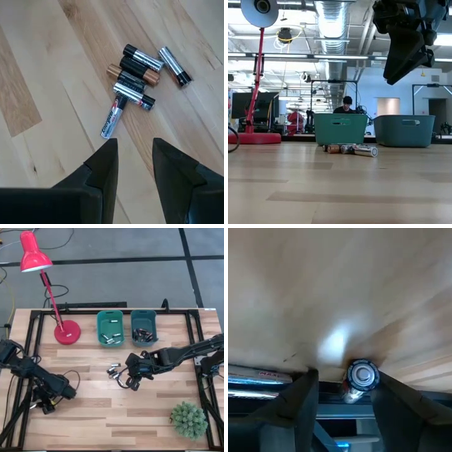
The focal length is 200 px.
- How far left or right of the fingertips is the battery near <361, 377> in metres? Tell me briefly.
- About 0.006 meters to the right.
